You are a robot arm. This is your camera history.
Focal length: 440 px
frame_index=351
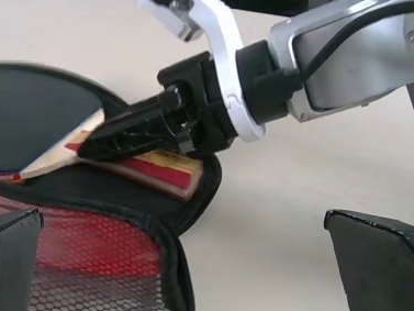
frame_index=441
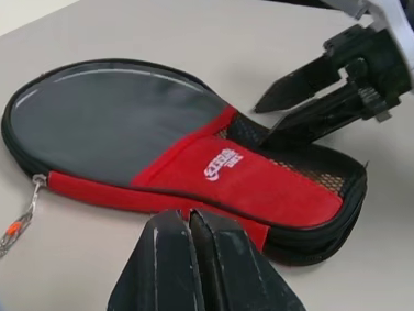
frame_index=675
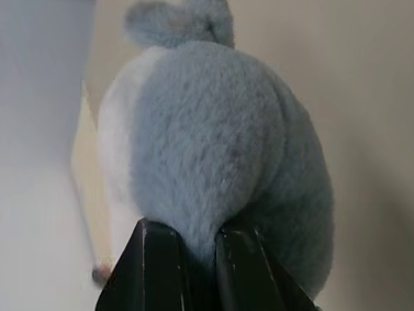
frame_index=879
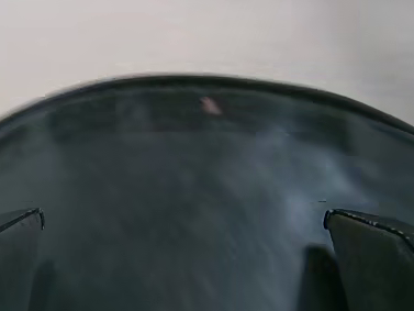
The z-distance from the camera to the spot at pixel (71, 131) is 142 millimeters.
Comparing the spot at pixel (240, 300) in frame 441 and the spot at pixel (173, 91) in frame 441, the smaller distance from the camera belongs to the spot at pixel (240, 300) in frame 441.
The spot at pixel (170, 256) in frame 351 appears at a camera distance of 235 millimeters.
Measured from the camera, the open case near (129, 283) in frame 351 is 218 millimeters away.
